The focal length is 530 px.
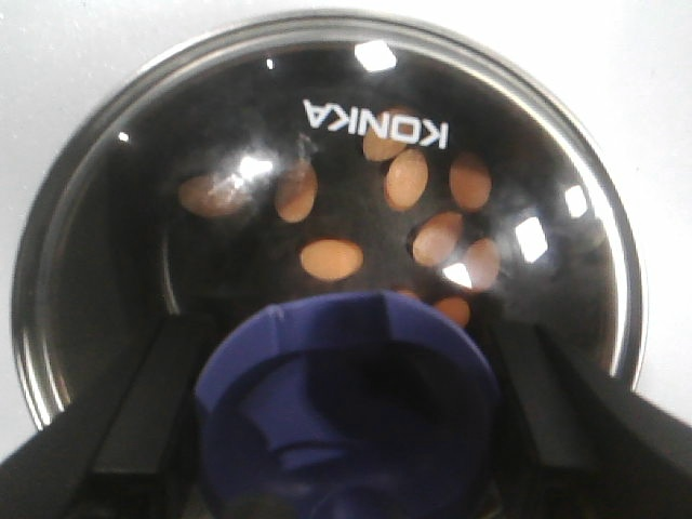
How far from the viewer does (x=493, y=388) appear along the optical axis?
0.316 ft

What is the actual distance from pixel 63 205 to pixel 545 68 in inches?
7.38

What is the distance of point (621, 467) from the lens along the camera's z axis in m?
0.08

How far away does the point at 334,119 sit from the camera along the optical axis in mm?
187

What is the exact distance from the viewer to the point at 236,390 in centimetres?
9.5

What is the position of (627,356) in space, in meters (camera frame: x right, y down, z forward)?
(0.094, 0.040, 0.181)

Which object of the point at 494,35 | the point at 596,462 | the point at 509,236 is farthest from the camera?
the point at 494,35

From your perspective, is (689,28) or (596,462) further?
(689,28)

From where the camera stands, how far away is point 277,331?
95 mm

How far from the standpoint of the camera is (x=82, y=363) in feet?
0.54

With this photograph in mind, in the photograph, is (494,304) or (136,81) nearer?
(136,81)

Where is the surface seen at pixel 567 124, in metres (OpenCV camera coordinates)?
(0.073, -0.037, 0.178)

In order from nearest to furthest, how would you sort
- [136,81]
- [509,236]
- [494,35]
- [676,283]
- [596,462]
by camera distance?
[596,462] < [136,81] < [509,236] < [494,35] < [676,283]

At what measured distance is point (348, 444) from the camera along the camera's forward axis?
0.10m

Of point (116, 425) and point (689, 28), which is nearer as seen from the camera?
point (116, 425)

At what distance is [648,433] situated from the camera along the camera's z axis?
76mm

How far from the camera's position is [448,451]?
9.8 centimetres

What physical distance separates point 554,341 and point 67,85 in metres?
0.21

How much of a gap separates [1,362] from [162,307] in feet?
0.32

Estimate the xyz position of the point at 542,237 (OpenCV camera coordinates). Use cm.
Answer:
(6.9, 0.0, 18.9)

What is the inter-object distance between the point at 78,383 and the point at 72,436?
98 mm
